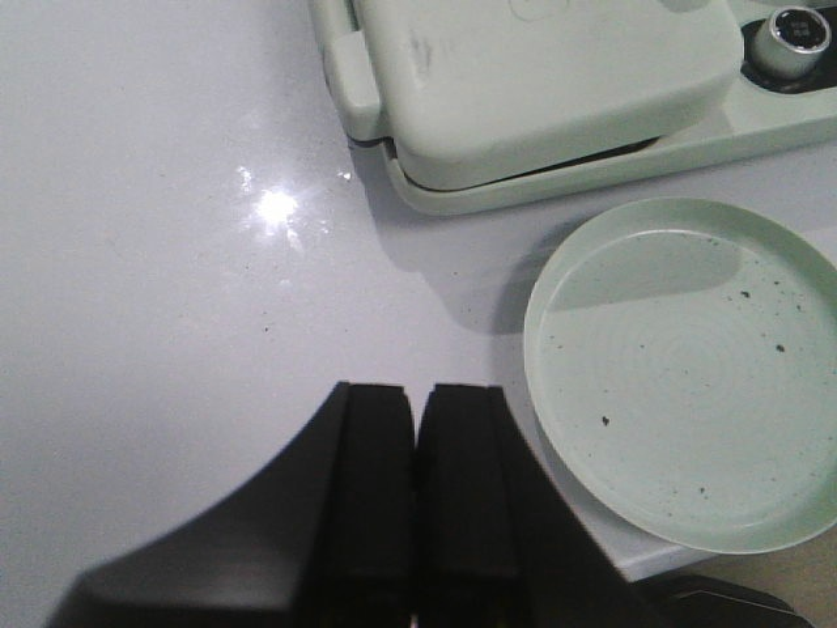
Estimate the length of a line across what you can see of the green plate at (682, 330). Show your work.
Physical size: about 18.1 cm
Edge pixels: (680, 199), (680, 543)
Apparent size = 543 - 199 = 344 px
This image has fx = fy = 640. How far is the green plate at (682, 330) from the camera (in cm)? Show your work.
Depth = focal length * physical size / apparent size = 640 * 18.1 / 344 = 33.7 cm
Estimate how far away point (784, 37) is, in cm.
33.0
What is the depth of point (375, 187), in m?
0.389
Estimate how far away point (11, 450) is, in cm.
32.9
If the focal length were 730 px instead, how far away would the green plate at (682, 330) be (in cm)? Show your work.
Depth = focal length * physical size / apparent size = 730 * 18.1 / 344 = 38.4 cm
